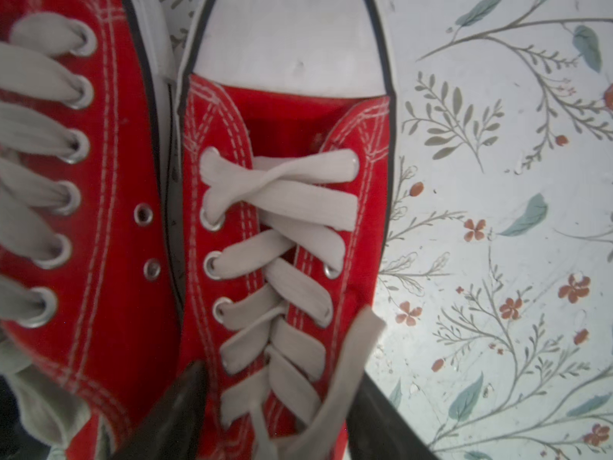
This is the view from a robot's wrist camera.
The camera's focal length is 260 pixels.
At what distance from the camera does pixel 13,365 appear? Answer in a sentence. It's 2.5in away.
what depth is pixel 455,129 at
Tell me briefly. Depth: 5.0in.
depth of pixel 361,352
Tell me briefly. Estimated at 3.3in.
I'm trying to figure out how much farther back pixel 507,294 is than pixel 86,362. Any idea? Tell me briefly. Around 3.0in, I think.
Can you estimate how far pixel 361,352 is from pixel 439,328? Answer in a sentence. It's about 3.3in.
is pixel 439,328 further away than 2.5in from cam yes
